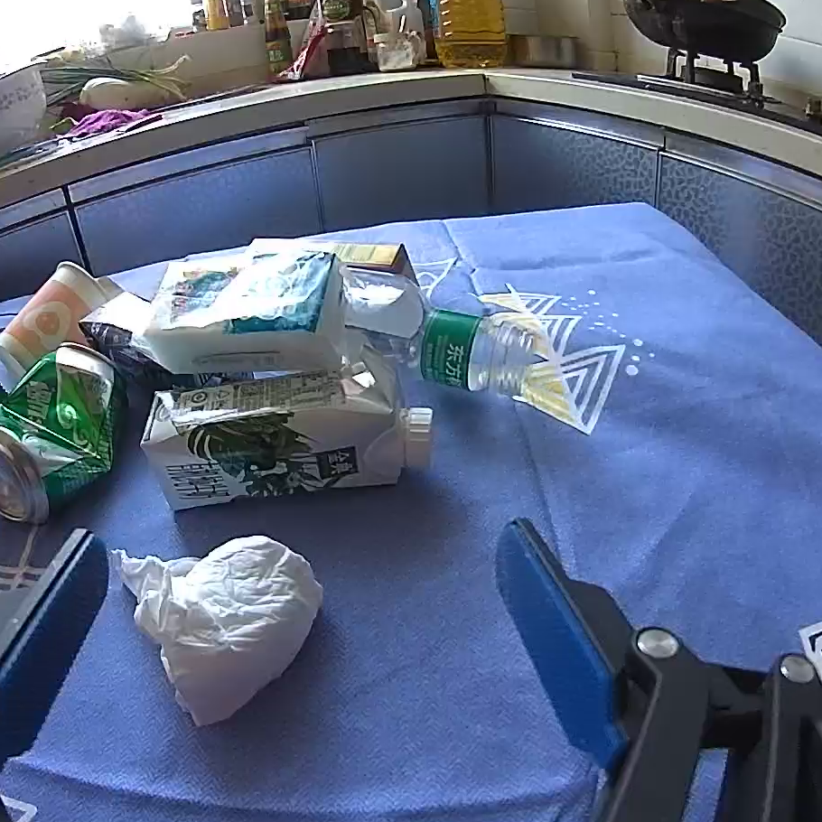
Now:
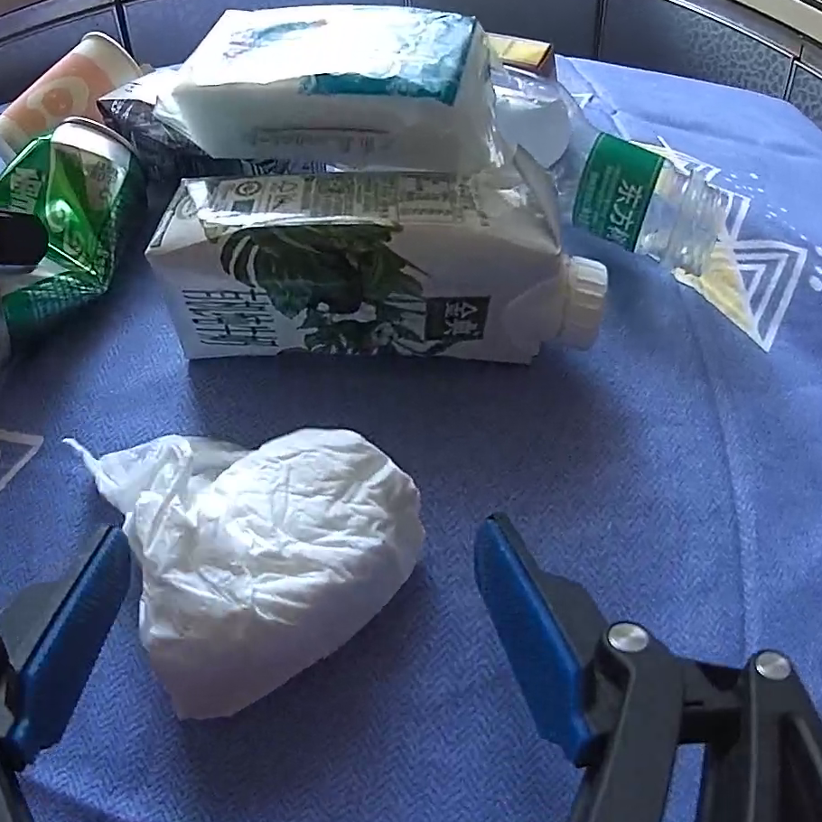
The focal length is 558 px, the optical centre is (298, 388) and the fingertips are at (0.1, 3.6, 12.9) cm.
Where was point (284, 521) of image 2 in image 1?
[234, 595]
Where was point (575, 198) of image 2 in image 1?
[421, 362]
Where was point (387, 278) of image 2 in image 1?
[288, 445]
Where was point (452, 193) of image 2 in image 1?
[324, 385]
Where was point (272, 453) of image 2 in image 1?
[217, 556]
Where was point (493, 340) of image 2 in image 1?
[364, 472]
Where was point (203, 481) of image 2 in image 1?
[181, 579]
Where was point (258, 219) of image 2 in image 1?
[208, 417]
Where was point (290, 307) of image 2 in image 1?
[233, 470]
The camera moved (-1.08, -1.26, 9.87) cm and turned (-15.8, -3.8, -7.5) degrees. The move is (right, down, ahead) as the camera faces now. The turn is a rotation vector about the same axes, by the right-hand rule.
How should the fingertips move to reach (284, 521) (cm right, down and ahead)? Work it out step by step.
In image 1: (234, 595)
Lens distortion: too large to triangulate
Depth ≈ 11.6 cm
Right of the camera = (x - centre x) · depth / focal length = (284 - 298) · 11.6 / 558 = -0.3 cm
Down from the camera = (y - centre y) · depth / focal length = (521 - 388) · 11.6 / 558 = 2.8 cm
Offset = (right, down, depth) - fingertips = (-0.3, 2.8, 11.6) - (0.1, 3.6, 12.9) = (-0.4, -0.8, -1.3) cm
Between the fingers? maybe
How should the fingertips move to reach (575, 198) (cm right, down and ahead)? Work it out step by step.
In image 1: (421, 362)
Lens distortion: too large to triangulate
Depth ≈ 18.0 cm
Right of the camera ≈ 10.3 cm
Down from the camera ≈ -7.1 cm
Offset = (right, down, depth) - fingertips = (10.3, -7.1, 18.0) - (0.1, 3.6, 12.9) = (10.2, -10.7, 5.1) cm
Between the fingers? no
